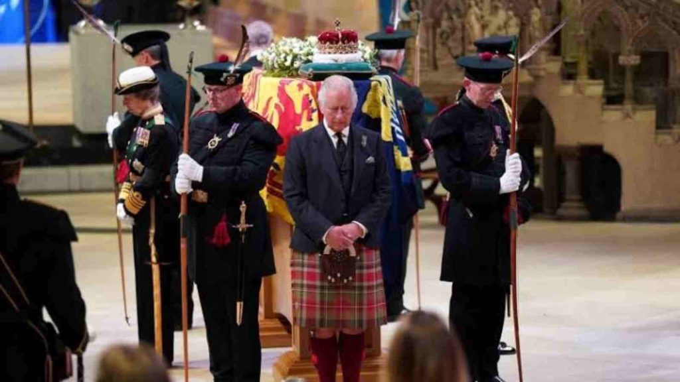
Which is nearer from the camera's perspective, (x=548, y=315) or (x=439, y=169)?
(x=439, y=169)

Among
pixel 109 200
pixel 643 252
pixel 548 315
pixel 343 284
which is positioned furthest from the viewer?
pixel 109 200

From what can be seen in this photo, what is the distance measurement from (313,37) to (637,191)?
38.0ft

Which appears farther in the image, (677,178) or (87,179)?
(87,179)

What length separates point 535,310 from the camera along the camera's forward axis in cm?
2353

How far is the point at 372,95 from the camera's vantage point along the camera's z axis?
1944cm

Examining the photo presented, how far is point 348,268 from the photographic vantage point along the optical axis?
17125 millimetres

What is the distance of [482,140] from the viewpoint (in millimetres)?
17953

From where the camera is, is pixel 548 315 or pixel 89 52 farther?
pixel 89 52

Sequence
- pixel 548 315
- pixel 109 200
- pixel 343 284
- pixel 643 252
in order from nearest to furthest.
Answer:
pixel 343 284 < pixel 548 315 < pixel 643 252 < pixel 109 200

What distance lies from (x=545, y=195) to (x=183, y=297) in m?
15.1

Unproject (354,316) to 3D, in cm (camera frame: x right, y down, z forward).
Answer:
(7, 62, 1716)

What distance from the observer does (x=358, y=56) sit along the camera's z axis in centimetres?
1892

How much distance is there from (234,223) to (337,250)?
0.74 meters

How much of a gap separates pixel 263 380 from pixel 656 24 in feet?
39.6

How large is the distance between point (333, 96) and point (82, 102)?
2189 centimetres

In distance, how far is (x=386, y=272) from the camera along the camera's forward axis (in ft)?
72.8

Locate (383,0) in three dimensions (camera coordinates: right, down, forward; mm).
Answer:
(507, -2225, 40844)

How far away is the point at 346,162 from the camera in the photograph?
17.1 metres

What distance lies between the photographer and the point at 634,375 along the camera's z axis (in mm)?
19437

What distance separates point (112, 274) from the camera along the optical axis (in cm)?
2725

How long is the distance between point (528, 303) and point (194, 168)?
720 cm

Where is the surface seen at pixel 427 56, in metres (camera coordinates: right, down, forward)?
(0.80, -1.22, 31.73)
